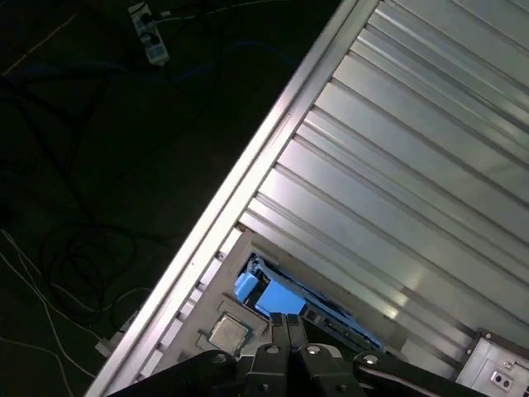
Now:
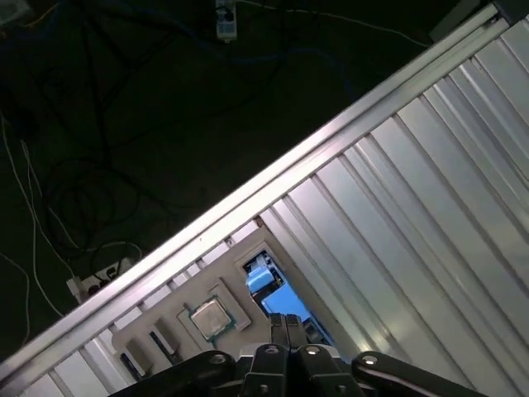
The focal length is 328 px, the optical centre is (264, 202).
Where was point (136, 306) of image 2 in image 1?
[156, 349]
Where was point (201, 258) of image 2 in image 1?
[199, 281]
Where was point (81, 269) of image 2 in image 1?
[104, 329]
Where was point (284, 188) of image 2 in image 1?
[253, 185]
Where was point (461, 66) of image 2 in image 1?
[377, 10]
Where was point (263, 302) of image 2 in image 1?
[256, 306]
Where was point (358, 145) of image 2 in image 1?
[307, 120]
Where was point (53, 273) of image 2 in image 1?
[79, 343]
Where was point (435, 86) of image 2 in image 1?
[359, 38]
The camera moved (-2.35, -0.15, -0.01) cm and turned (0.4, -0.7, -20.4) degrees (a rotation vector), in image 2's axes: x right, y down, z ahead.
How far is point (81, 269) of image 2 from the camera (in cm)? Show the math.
In image 1: (104, 329)
Lens distortion: small
Corrected for the turn = (104, 329) rotated by (-0.4, 0.7, 20.4) degrees = (74, 268)
Shift in x = 74 − 81 = -7 px, too small to triangulate
Depth ≈ 117.4 cm
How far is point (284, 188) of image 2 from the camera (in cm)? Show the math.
In image 1: (253, 185)
Lens distortion: small
Corrected for the turn = (253, 185) rotated by (-0.4, 0.7, 20.4) degrees = (263, 185)
Shift in x = 263 − 284 = -21 px
Pixels from centre = 263 − 264 = -1 px
Depth = (focal length × move right − pixels from centre × move ahead) / shift = (328 × (-2.35) − (-1) × (-0.01)) / (-21) = (-770.8 − 0.01) / (-21) = -770.81 / (-21) = 36.7 cm
